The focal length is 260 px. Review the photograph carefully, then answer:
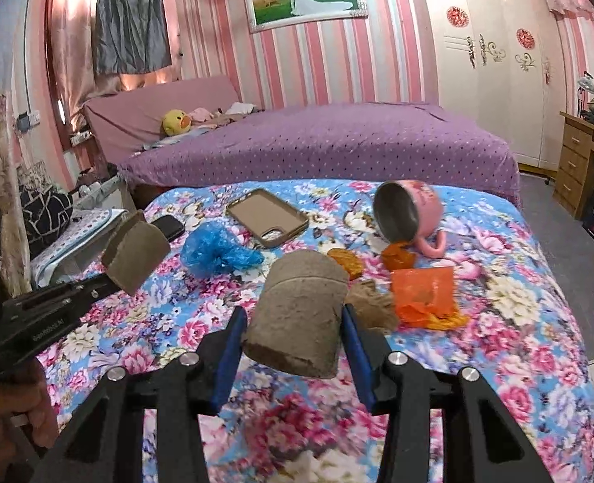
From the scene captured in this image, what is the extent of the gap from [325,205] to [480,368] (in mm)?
305

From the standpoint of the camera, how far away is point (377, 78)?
224.9 cm

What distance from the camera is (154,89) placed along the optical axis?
1596mm

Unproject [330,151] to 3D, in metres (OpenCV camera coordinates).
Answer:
(0.130, -0.343, 0.929)

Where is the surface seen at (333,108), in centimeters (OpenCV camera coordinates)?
(30.6, -109.6, 189.2)

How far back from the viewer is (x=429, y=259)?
0.877ft

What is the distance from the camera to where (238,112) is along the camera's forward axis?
2.50 metres

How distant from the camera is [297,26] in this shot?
2.08m

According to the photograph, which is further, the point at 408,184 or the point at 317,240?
the point at 317,240

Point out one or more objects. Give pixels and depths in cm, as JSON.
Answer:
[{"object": "whole cardboard tube", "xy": [298, 315], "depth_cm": 10.9}]

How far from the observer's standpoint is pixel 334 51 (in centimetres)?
219.1

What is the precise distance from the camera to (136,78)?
4.556 feet

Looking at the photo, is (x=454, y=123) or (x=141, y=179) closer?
(x=454, y=123)

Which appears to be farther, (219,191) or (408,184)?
(219,191)

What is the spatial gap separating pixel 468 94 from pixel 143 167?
2.54 metres

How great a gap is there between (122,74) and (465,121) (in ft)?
7.55

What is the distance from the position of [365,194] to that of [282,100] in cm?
279.8

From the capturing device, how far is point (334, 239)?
32.2 centimetres
